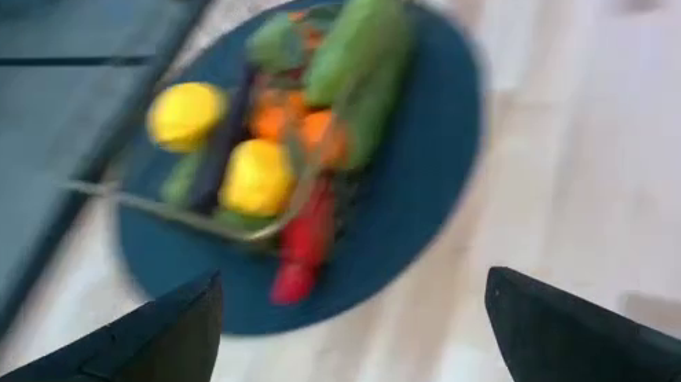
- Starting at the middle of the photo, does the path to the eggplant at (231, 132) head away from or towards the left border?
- Towards
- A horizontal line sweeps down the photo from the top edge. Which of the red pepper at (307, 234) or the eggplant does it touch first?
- The eggplant
